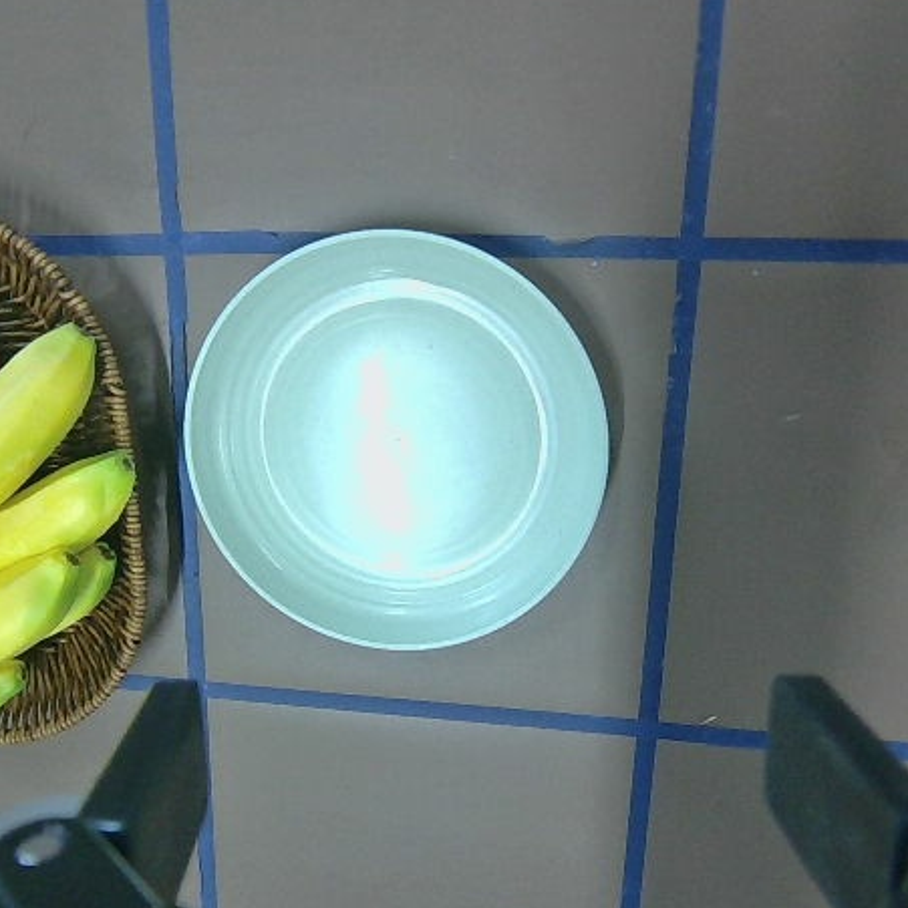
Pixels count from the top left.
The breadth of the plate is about 197mm.
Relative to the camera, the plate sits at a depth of 450mm.
